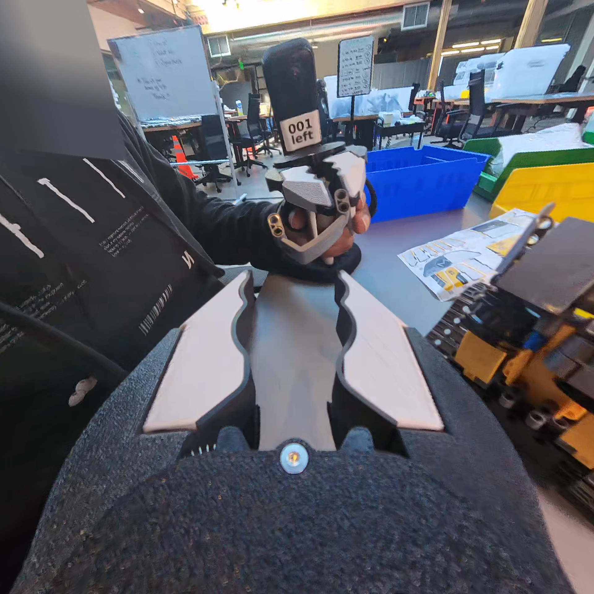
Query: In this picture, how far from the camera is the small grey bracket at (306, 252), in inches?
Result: About 5.6 inches
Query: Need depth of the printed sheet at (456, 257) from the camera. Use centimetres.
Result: About 35.5 centimetres
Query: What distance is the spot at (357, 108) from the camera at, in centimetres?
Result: About 249.6 centimetres
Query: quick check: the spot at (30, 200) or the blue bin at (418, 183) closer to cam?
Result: The spot at (30, 200)
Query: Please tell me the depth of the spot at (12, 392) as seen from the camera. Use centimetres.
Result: About 12.0 centimetres
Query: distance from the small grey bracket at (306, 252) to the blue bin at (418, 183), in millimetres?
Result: About 463 millimetres
